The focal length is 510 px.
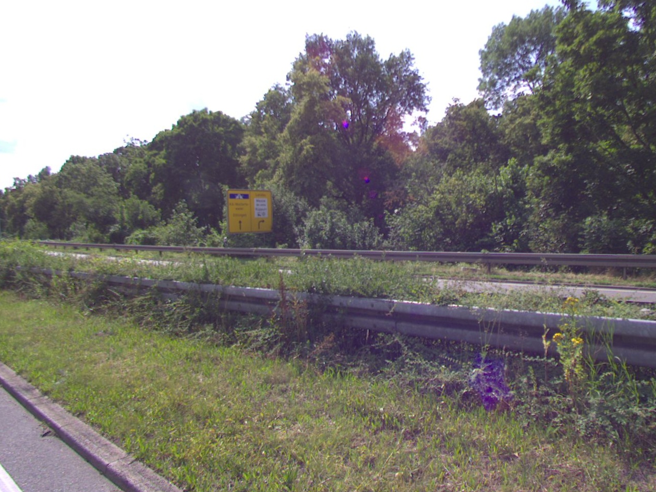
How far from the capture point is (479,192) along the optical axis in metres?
22.0

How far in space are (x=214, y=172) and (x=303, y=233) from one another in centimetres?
3983

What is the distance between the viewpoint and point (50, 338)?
23.8ft

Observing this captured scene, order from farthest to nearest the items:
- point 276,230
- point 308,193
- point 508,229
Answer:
point 308,193 → point 276,230 → point 508,229

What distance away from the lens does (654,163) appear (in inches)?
546

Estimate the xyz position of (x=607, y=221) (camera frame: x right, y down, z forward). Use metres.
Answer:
(8.27, -0.71, 14.38)

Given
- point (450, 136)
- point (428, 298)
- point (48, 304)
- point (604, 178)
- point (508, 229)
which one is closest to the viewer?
point (428, 298)

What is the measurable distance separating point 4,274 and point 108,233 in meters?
40.2

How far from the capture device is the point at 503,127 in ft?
133

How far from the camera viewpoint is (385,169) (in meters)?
40.0

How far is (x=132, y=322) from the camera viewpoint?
779cm

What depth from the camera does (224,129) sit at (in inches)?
2679

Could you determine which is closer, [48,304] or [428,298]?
[428,298]

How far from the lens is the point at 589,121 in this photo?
48.4 feet

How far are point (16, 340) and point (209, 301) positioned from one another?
114 inches

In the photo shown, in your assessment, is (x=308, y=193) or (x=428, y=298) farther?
(x=308, y=193)

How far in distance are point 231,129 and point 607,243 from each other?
59.2 meters

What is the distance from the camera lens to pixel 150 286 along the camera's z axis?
799 centimetres

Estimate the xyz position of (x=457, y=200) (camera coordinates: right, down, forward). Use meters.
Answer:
(5.76, -1.94, 22.22)

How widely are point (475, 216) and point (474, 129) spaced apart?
25.3 m

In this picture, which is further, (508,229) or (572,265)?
(508,229)

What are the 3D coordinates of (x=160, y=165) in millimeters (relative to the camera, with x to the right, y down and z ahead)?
(-20499, -9720, 65937)

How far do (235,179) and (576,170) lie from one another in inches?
2389
